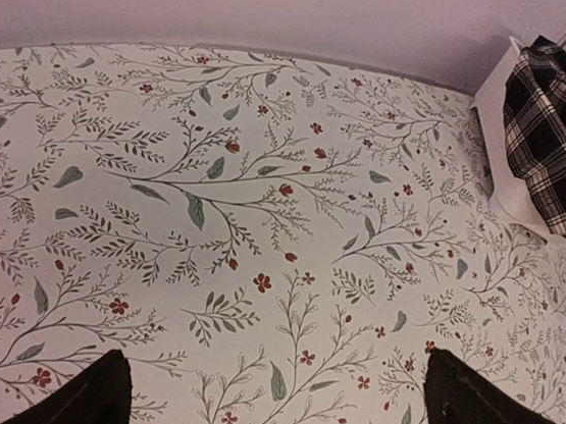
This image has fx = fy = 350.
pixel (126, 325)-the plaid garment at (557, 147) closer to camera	pixel (126, 325)
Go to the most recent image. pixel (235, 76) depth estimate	42 centimeters
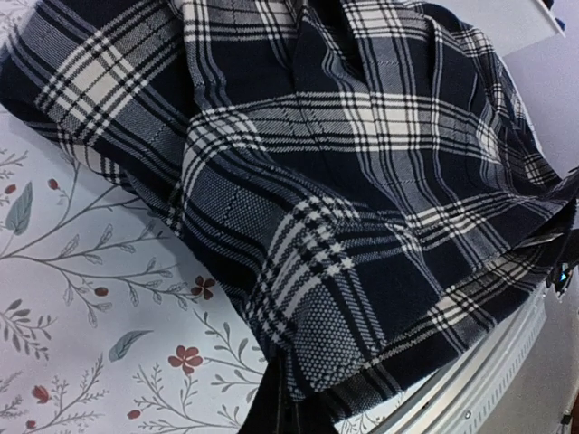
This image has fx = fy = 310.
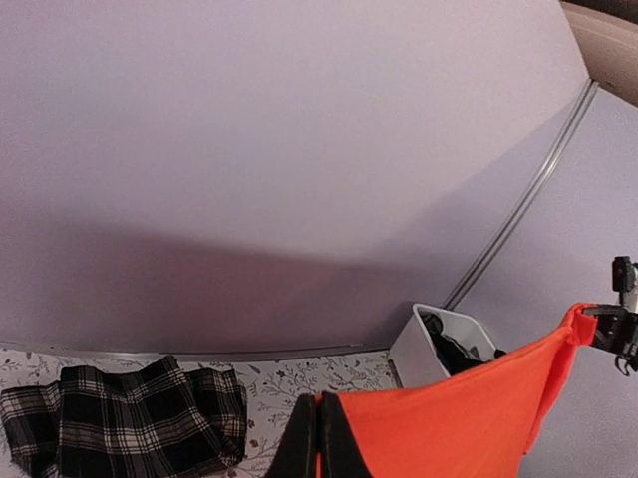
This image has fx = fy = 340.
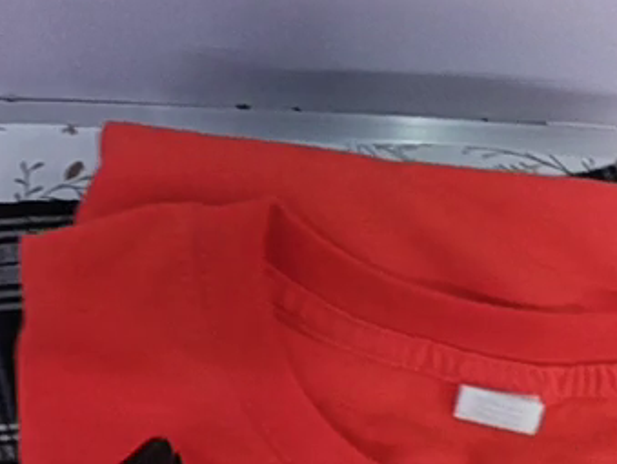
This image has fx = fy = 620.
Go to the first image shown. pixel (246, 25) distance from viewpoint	44 centimeters
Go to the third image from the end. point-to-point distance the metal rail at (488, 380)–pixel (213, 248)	37 centimeters
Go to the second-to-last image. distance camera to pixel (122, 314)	49 centimeters
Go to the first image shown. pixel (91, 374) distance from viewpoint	8 centimeters
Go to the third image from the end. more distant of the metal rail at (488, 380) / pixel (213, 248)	the metal rail at (488, 380)
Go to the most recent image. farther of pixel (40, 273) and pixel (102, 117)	pixel (102, 117)
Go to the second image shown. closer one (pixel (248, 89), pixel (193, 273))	pixel (248, 89)
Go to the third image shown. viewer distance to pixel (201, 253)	49 centimeters
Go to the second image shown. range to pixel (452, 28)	23 centimeters
